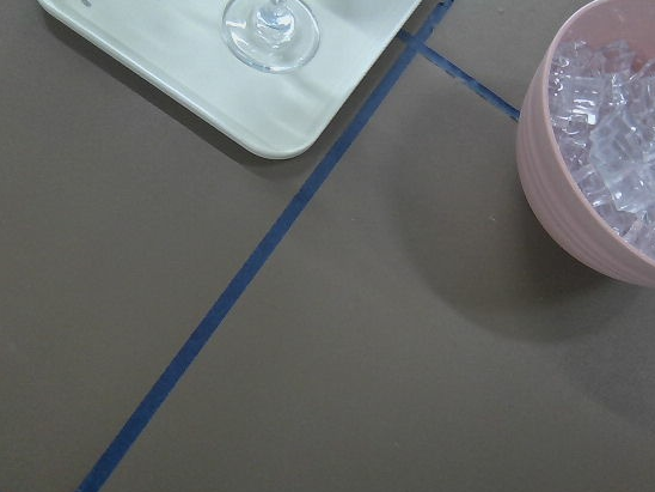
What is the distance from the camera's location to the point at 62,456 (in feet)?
0.990

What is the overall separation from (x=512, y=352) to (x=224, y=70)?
0.275m

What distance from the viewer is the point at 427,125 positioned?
1.343 ft

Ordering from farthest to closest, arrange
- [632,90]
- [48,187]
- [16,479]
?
[632,90]
[48,187]
[16,479]

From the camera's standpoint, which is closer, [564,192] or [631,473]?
[564,192]

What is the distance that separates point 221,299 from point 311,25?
0.213m

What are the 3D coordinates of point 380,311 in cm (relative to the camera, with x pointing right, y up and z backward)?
(3.5, -4.3, -36.0)

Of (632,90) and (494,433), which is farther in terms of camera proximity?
(632,90)

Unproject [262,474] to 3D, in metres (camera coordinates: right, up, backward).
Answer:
(-0.037, -0.131, -0.319)

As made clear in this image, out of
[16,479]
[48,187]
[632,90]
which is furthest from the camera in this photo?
[632,90]

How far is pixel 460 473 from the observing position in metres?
0.340

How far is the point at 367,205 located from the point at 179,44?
0.170 metres

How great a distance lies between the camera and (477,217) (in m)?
0.395

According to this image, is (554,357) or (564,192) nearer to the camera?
(564,192)

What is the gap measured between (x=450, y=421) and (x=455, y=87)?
0.804 ft

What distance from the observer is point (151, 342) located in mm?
327

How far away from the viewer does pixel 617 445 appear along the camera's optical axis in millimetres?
365

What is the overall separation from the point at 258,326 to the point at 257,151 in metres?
0.114

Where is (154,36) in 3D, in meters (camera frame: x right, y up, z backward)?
(-0.118, 0.143, -0.386)

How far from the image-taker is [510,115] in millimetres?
428

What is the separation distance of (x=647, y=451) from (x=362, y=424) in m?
0.200

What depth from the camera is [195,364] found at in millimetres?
329

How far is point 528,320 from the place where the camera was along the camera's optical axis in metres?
0.380
